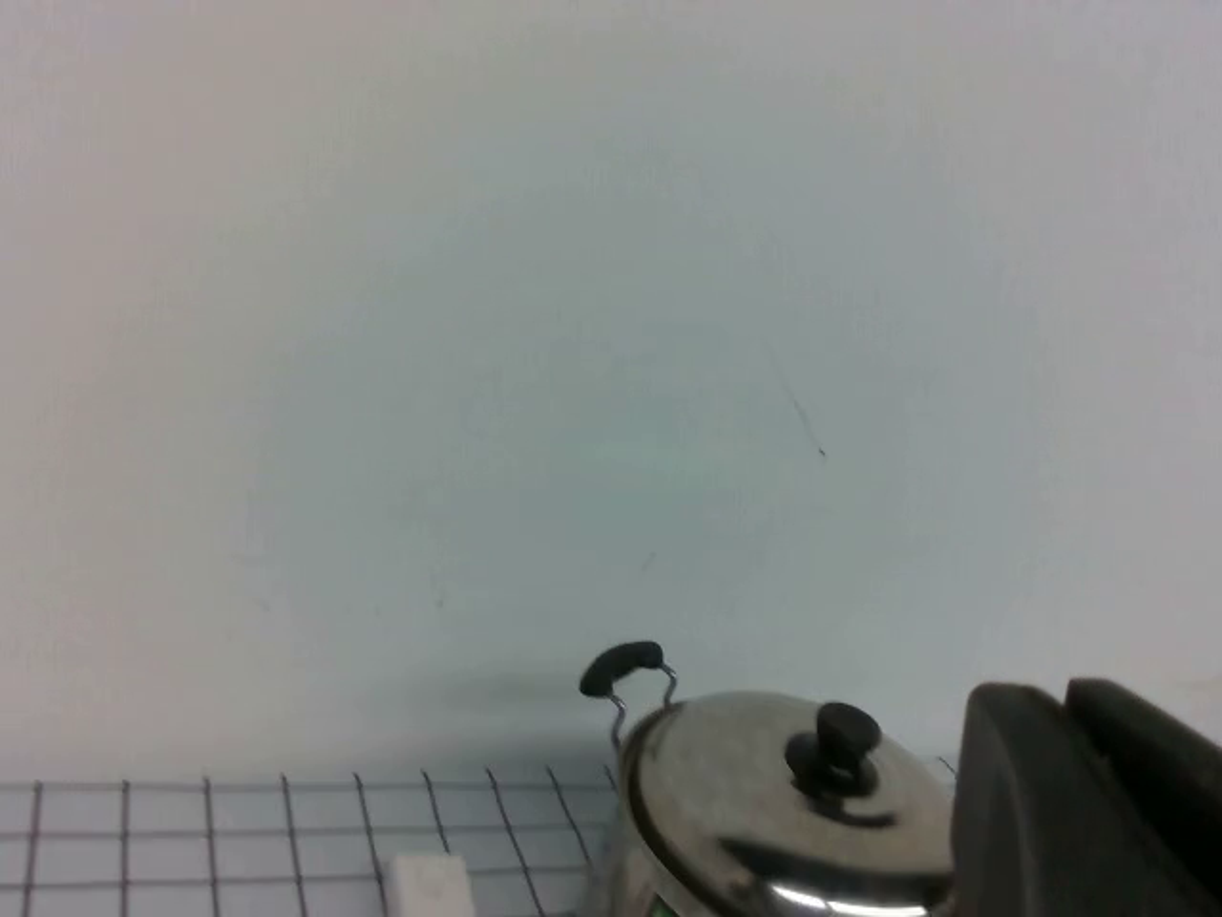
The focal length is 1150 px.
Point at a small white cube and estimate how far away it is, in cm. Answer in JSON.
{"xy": [430, 887], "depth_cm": 67.8}
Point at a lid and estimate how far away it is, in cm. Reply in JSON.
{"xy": [778, 797], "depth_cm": 58.0}
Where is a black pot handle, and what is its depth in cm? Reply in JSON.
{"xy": [621, 660], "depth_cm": 75.6}
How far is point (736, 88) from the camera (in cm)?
66.0
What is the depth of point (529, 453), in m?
0.719
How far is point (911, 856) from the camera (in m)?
0.556
